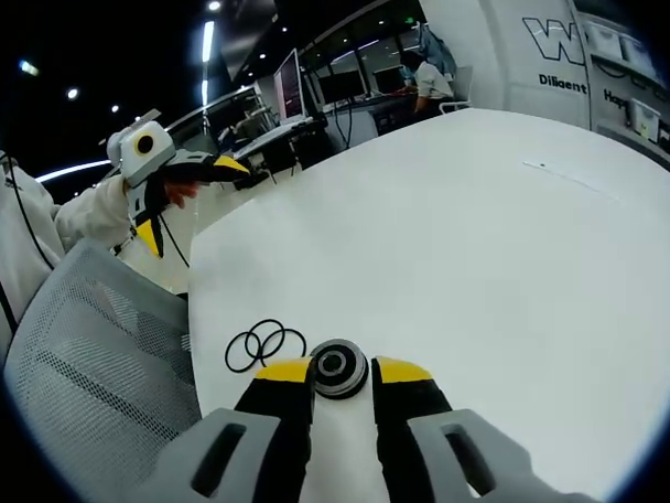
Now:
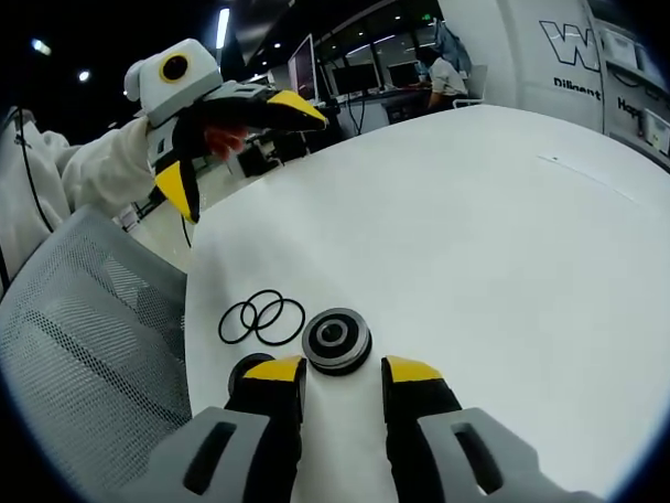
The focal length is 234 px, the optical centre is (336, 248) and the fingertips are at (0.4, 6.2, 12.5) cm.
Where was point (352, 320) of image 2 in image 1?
[349, 351]
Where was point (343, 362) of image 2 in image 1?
[343, 389]
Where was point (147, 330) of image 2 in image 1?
[155, 360]
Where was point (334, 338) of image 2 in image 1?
[334, 367]
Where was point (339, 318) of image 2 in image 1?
[338, 349]
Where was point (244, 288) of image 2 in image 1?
[245, 315]
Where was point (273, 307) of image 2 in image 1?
[276, 336]
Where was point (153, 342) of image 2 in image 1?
[162, 371]
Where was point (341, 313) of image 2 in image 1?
[339, 344]
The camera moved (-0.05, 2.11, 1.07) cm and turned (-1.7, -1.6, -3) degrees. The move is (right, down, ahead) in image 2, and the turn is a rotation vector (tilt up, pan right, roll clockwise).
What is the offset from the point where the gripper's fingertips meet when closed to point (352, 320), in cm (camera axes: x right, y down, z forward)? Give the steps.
Same point in image 1: (349, 351)
Lens distortion: too large to triangulate
Depth ~ 13.9 cm
Right of the camera = (x - centre x) * depth / focal length = (352 - 336) * 13.9 / 234 = 1.0 cm
Down from the camera = (y - centre y) * depth / focal length = (320 - 248) * 13.9 / 234 = 4.3 cm
Offset = (right, down, depth) - fingertips = (1.0, 4.3, 13.9) - (0.4, 6.2, 12.5) = (0.6, -1.9, 1.4) cm
Between the fingers? maybe
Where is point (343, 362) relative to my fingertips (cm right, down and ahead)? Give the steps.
Same point in image 1: (343, 389)
Lens distortion: too large to triangulate
Depth ~ 12.3 cm
Right of the camera ~ 0.4 cm
Down from the camera ~ 6.5 cm
Offset = (right, down, depth) - fingertips = (0.4, 6.5, 12.3) - (0.4, 6.2, 12.5) = (0.0, 0.3, -0.2) cm
Between the fingers? yes
